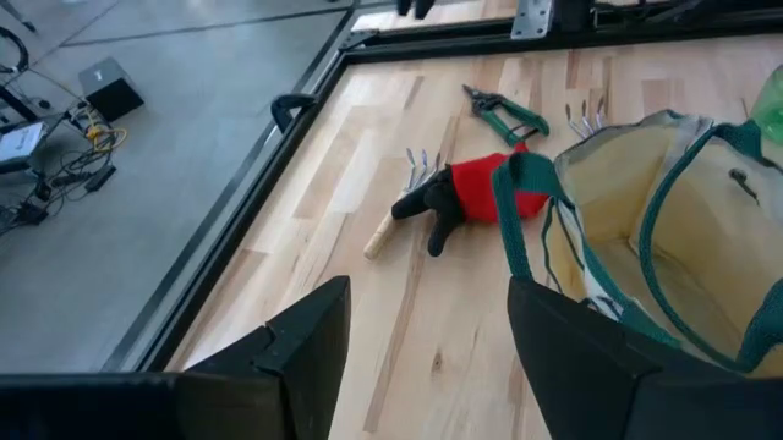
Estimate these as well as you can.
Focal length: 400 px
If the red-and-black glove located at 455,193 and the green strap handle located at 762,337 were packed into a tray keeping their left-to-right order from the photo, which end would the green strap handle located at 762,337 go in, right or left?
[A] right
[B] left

[A] right

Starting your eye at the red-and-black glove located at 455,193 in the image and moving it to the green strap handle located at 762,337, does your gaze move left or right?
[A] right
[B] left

[A] right

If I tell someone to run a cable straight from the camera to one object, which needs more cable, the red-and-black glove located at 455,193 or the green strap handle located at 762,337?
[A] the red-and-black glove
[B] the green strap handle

[A] the red-and-black glove

